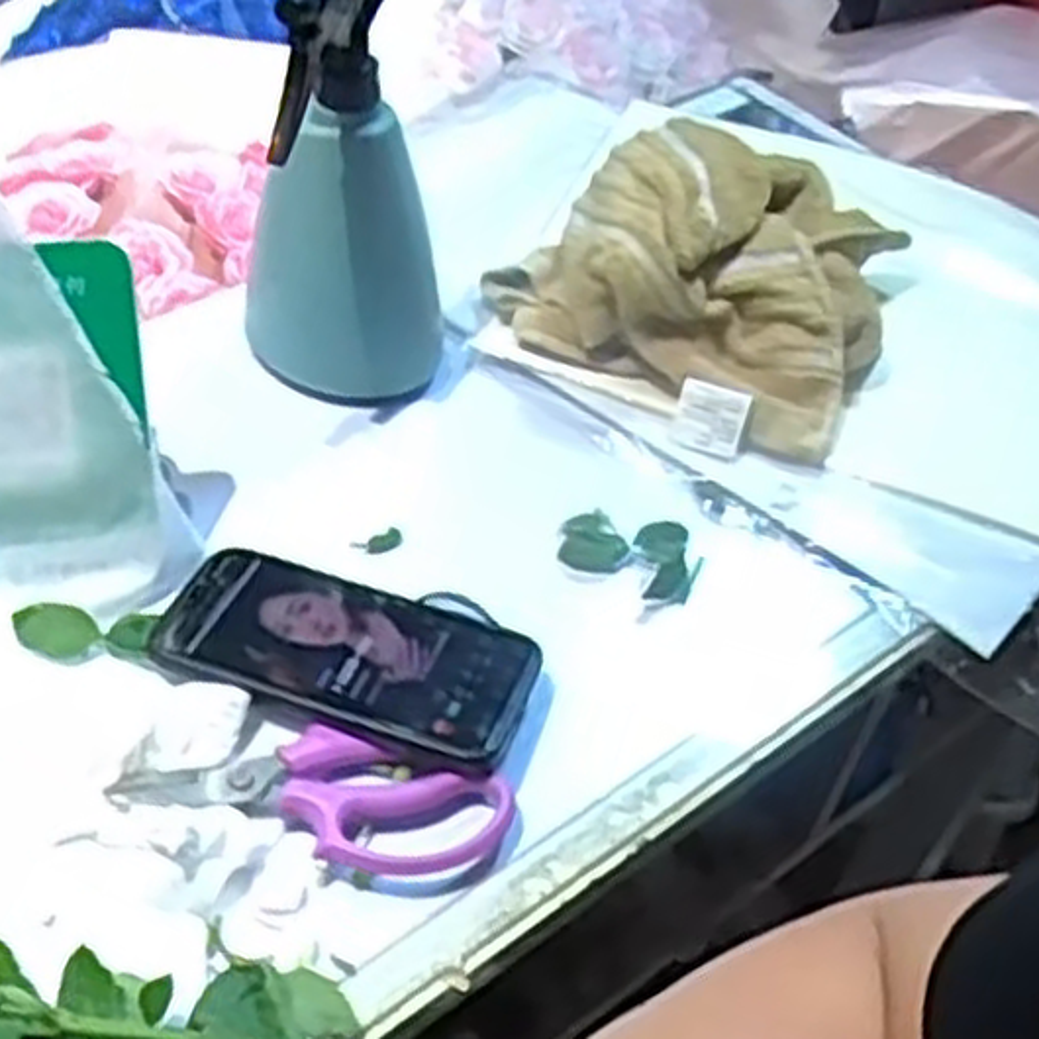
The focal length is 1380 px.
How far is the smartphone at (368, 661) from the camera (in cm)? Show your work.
Opposite edges: (174, 598), (524, 714)
Real span parallel to the image plane ≈ 15.9 cm
Span in pixels = √((524 - 174)² + (714 - 598)²) = 369 px
Depth = focal length × real span / span in pixels = 1380 × 15.9 / 369 = 59.5 cm
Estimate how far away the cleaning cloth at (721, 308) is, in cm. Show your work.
Opposite edges: (484, 277), (836, 438)
Real span parallel to the image plane ≈ 20.8 cm
Span in pixels = √((836 - 484)² + (438 - 277)²) = 387 px
Depth = focal length × real span / span in pixels = 1380 × 20.8 / 387 = 74.2 cm
